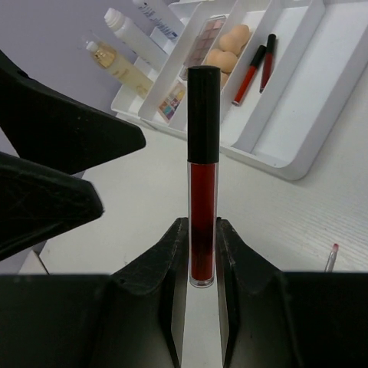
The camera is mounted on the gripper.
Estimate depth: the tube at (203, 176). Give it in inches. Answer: 5.0 in
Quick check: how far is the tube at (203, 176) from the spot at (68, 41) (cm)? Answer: 65.1 cm
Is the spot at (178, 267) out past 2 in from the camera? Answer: yes
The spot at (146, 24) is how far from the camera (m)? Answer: 0.734 m
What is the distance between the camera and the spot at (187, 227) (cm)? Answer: 13.0 cm
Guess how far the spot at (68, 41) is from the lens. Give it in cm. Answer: 64.7 cm
